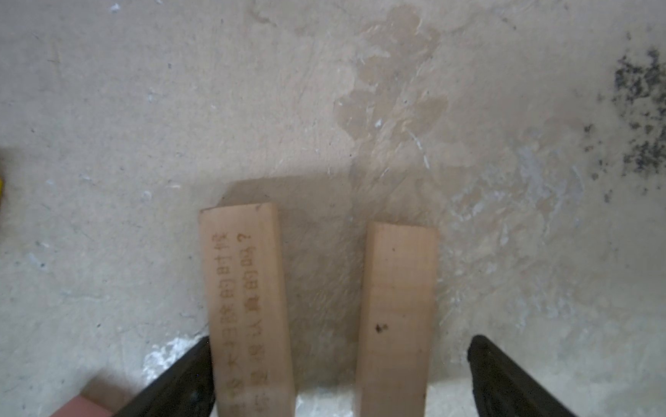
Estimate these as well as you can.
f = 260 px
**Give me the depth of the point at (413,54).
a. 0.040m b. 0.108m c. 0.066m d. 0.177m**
b

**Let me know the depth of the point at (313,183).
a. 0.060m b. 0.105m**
b

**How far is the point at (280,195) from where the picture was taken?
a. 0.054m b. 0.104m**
b

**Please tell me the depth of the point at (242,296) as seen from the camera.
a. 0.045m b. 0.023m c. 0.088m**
c

